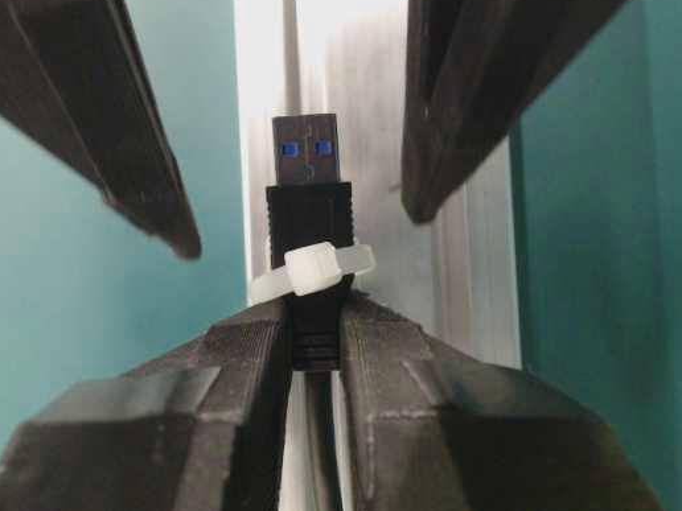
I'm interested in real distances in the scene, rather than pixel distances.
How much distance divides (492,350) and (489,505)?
0.135m

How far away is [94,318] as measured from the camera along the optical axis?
0.697 feet

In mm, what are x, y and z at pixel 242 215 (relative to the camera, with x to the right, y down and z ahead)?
(-25, -10, 215)

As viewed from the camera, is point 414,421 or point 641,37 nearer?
point 414,421

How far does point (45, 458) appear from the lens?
0.070 metres

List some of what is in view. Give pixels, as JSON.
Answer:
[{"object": "USB cable", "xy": [307, 223]}]

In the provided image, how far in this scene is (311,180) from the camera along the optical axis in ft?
0.519

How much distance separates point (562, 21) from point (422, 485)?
51 mm

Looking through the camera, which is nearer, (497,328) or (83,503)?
(83,503)

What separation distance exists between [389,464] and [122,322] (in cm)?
15.1

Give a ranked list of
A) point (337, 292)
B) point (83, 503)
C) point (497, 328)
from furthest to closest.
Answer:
point (497, 328), point (337, 292), point (83, 503)

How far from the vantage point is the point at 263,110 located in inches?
8.32

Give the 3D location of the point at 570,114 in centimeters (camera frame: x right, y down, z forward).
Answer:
(5.8, -3.6, 21.9)

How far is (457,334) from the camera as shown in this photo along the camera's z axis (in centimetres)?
20.2

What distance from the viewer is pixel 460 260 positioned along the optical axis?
0.672ft

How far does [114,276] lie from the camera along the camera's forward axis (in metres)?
0.213

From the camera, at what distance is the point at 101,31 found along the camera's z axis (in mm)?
88
